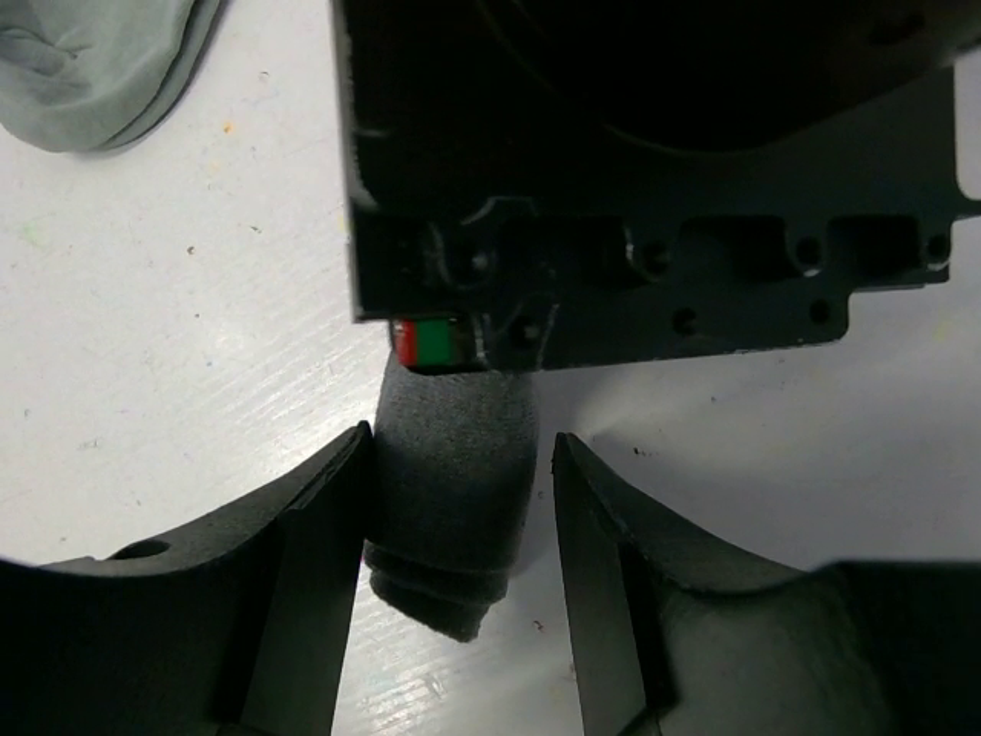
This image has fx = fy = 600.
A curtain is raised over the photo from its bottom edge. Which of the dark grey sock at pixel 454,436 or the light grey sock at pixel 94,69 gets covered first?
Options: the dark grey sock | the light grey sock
the dark grey sock

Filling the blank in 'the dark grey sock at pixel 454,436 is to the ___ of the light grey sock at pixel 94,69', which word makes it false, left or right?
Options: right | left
left

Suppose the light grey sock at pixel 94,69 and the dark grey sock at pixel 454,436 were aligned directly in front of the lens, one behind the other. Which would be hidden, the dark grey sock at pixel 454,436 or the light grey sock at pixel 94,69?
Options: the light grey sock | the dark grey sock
the light grey sock

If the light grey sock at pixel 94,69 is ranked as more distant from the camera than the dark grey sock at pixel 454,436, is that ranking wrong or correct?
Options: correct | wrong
correct

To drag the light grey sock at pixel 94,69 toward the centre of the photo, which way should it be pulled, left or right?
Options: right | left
right

